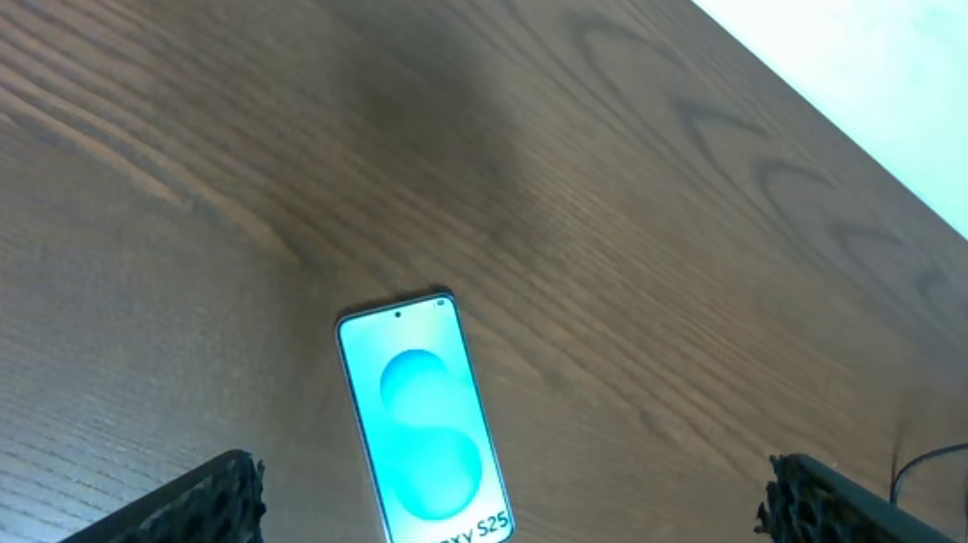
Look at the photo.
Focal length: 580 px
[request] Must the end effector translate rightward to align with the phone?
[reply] no
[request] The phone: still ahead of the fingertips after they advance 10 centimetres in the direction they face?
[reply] yes
